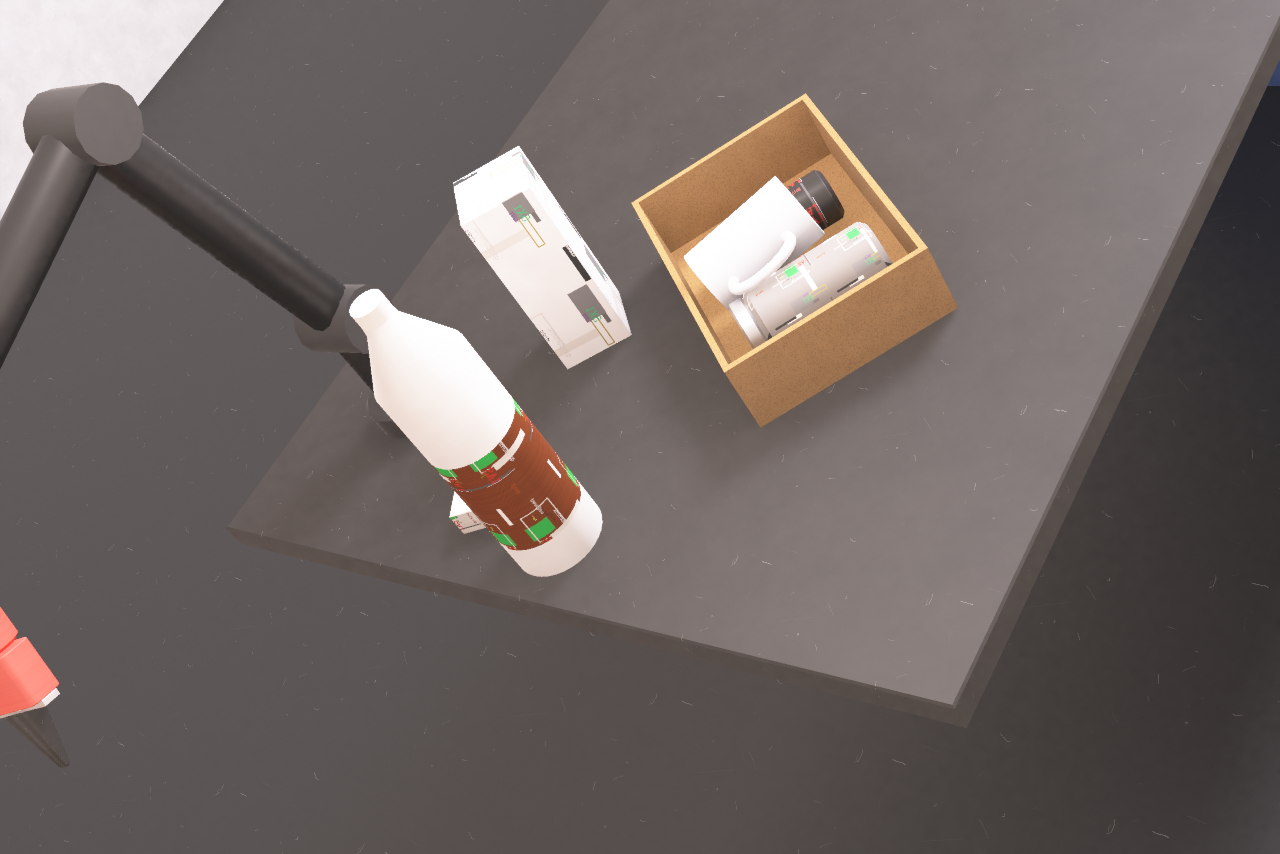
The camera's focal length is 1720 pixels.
Does the point at 159,370 appear closer to the camera than the mug at 753,243 in this picture? No
distance from camera to the box at 541,257? No need to be exact. 1.6 m
Depth difference? the point at 7,116 vs. the bottle at 477,438. No need to be exact. 3.0 m
Give the 3D distance separating the box at 541,257 and the bottle at 477,438. No need to be exact. 0.3 m
Find the depth of the point at 739,313. No need to be exact. 1.5 m
How far away from the viewer does the jar at 809,283 sit? No need to be exact. 1.5 m
Let me check the distance from the mug at 753,243 to the point at 7,116. No need to be exact. 3.4 m
